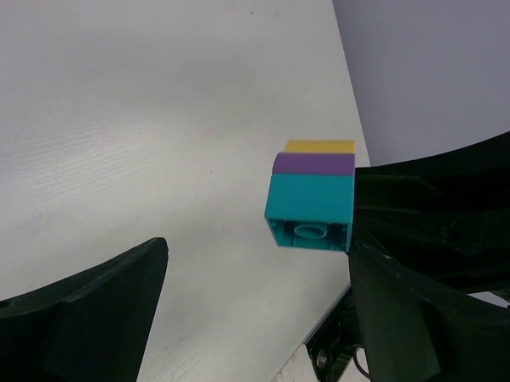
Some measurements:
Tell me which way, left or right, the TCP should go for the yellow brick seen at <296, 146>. Right, that's it.
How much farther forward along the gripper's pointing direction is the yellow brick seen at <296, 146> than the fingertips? It's 1.4 inches.
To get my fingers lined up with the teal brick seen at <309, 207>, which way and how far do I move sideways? From here, 0.8 inches right.
